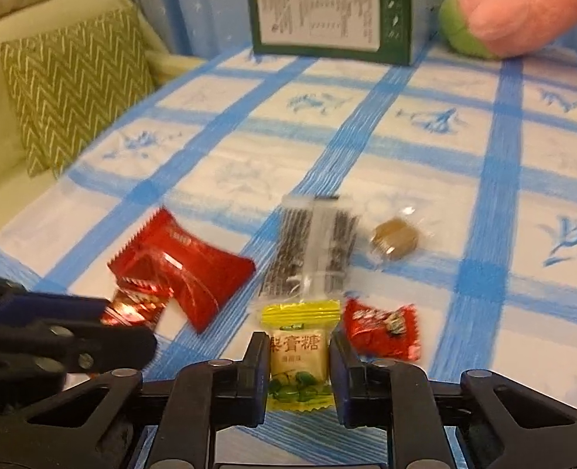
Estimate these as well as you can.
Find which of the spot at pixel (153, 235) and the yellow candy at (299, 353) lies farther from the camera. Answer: the spot at pixel (153, 235)
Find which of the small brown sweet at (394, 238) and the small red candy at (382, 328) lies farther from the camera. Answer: the small brown sweet
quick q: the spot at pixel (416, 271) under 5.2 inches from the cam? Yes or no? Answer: no
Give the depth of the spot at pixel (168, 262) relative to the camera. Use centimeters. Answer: 21.9 centimeters
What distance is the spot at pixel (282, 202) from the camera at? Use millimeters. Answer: 268 millimeters
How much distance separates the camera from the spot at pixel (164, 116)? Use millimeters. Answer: 416 millimeters
